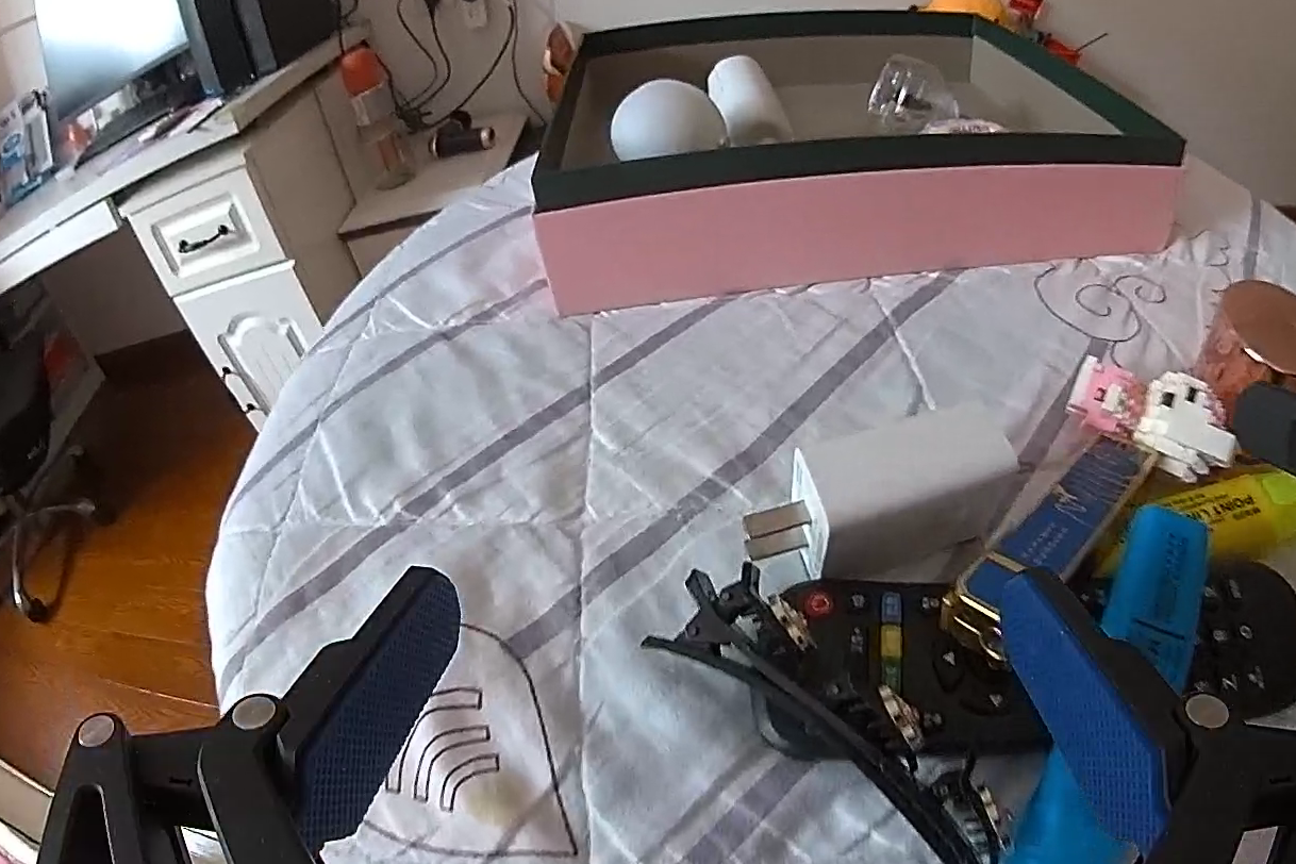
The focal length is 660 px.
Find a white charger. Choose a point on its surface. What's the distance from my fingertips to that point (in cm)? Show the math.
Where the fingertips would meet: pixel (721, 553), depth ≈ 13.1 cm
White charger: pixel (890, 497), depth ≈ 13.6 cm
Forward = object depth - fingertip depth = 13.6 - 13.1 = 0.5 cm
Right of the fingertips ≈ 3.6 cm
Down from the fingertips ≈ -1.0 cm
Total distance = √(forward² + right² + down²) = √(0.5² + 3.6² + (-1.0)²) = 3.8 cm
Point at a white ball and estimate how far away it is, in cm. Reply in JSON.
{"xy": [665, 117], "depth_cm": 23.7}
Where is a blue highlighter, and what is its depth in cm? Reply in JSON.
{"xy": [1061, 862], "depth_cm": 8.5}
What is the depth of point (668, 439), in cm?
19.5
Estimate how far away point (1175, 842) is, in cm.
4.1
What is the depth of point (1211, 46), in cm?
119.4
